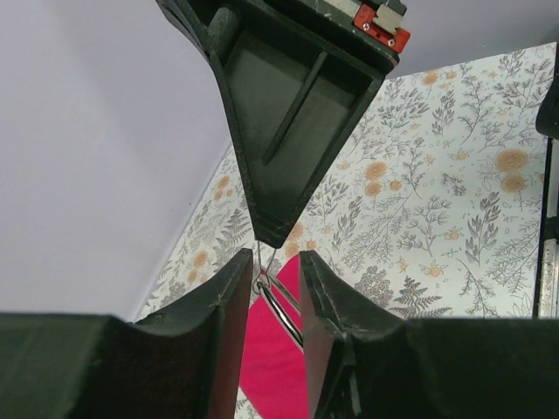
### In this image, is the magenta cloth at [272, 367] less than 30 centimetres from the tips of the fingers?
No.

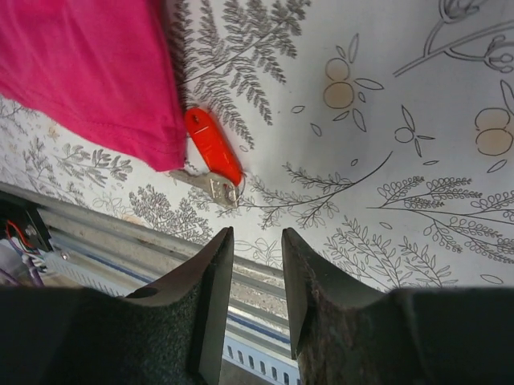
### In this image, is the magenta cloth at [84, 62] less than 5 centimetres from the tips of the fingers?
No.

